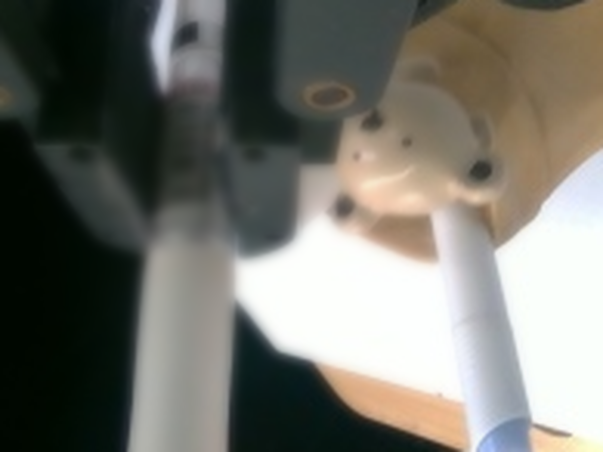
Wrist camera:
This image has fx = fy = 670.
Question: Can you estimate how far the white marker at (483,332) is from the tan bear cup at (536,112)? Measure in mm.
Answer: 49 millimetres

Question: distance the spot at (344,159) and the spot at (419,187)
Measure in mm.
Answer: 15 millimetres

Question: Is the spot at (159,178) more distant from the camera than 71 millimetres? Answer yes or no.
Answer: Yes

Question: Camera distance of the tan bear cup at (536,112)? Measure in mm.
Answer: 149 millimetres

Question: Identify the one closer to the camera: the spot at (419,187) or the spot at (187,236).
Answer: The spot at (187,236)

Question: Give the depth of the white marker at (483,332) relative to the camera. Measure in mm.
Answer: 142 millimetres

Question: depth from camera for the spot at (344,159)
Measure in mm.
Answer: 132 millimetres

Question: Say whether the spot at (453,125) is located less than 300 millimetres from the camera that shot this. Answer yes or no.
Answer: Yes

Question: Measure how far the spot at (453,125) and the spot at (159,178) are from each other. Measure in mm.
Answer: 59 millimetres

